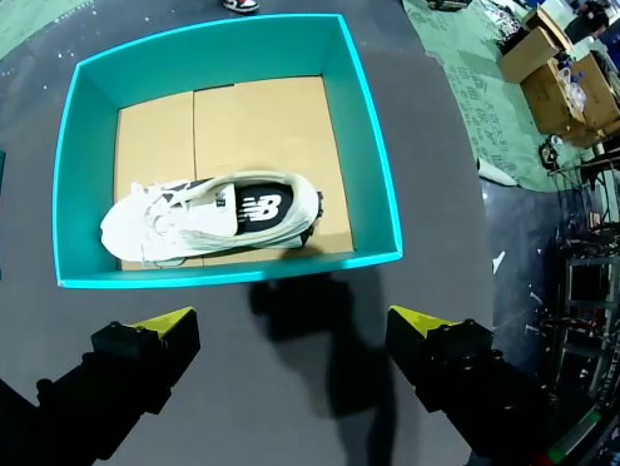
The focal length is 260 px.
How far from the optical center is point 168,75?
296mm

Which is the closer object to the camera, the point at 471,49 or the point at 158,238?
the point at 158,238

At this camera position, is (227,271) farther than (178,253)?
No

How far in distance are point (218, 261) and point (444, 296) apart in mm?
356

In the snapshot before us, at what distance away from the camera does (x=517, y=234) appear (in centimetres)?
131.4

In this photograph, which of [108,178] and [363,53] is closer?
[108,178]

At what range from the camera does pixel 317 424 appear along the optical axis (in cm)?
35.0

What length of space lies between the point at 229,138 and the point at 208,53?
0.131 metres

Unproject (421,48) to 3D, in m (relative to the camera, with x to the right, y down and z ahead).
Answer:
(0.749, -1.171, 1.300)

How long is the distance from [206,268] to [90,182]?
0.699 ft

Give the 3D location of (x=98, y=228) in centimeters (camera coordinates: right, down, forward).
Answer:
(-29.0, -0.1, 28.1)

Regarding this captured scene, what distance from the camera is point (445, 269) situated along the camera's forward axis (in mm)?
397

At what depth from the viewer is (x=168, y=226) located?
0.257 m

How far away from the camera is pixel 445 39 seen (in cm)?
134.8

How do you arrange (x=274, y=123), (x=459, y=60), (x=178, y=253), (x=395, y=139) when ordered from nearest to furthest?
(x=178, y=253) < (x=274, y=123) < (x=395, y=139) < (x=459, y=60)

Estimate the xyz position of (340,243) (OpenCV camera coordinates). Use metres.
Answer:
(0.042, 0.015, 0.371)

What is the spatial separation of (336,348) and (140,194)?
33.6cm

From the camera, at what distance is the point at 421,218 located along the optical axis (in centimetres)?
39.6

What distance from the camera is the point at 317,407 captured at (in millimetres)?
353

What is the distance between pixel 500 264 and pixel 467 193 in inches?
49.14

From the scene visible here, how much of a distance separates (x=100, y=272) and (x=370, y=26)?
1.785m

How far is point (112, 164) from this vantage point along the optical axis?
321mm

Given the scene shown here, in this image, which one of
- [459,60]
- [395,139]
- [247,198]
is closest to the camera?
[247,198]
